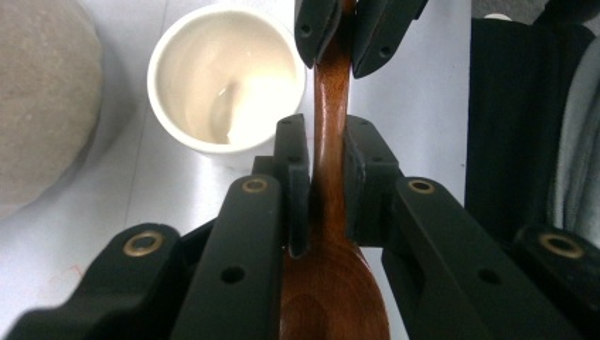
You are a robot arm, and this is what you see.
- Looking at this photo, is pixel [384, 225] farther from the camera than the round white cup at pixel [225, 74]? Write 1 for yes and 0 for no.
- 0
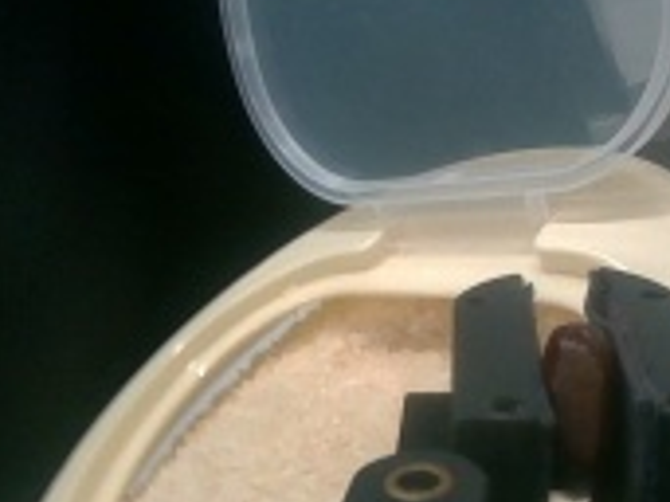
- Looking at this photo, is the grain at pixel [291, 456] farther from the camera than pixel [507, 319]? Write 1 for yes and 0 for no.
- 1
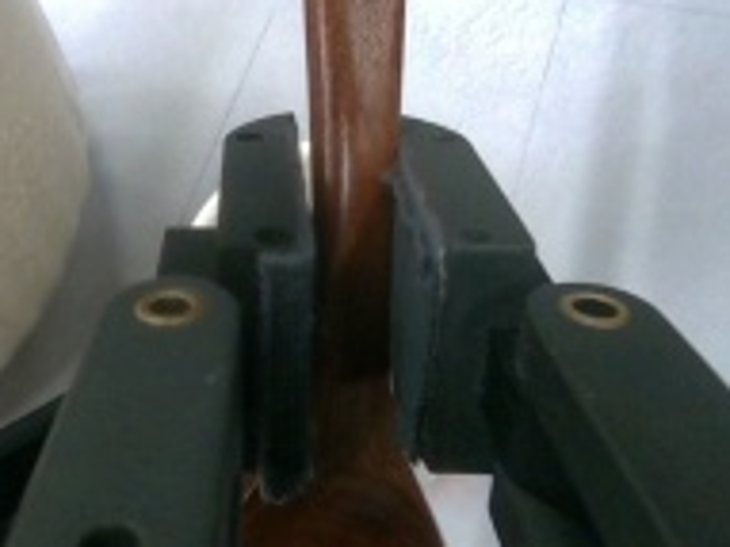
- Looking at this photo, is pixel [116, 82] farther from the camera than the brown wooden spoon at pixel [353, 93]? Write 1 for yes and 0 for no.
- 1
